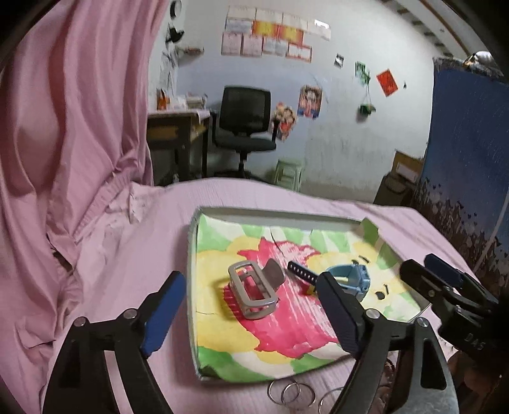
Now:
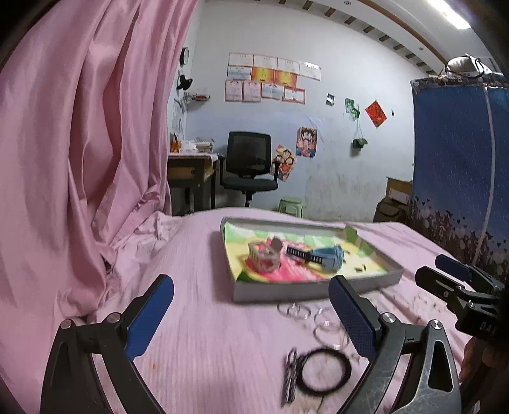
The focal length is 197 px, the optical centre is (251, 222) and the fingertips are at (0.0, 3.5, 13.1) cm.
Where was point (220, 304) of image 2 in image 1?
[182, 389]
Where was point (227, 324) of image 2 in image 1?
out of view
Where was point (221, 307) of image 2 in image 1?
[183, 395]
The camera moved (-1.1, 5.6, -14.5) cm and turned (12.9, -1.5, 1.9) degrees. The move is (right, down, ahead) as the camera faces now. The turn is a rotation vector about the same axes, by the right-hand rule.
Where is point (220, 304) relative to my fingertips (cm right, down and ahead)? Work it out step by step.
Match in image 1: (182, 389)
Lens distortion: too large to triangulate
Estimated depth ≈ 22.1 cm
Right of the camera ≈ -3.7 cm
Down from the camera ≈ 9.9 cm
From the fingertips = (right, down, depth) - fingertips = (-3.7, 9.9, 22.1) - (0.0, 3.5, 13.1) = (-3.7, 6.4, 9.0) cm
Between the fingers? no
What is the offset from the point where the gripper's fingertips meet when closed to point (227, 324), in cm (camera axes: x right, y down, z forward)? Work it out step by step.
Match in image 1: out of view, so can't triangulate
Estimated depth ≈ 19.0 cm
Right of the camera ≈ -2.6 cm
Down from the camera ≈ 11.0 cm
From the fingertips = (right, down, depth) - fingertips = (-2.6, 11.0, 19.0) - (0.0, 3.5, 13.1) = (-2.6, 7.5, 5.9) cm
Between the fingers? no
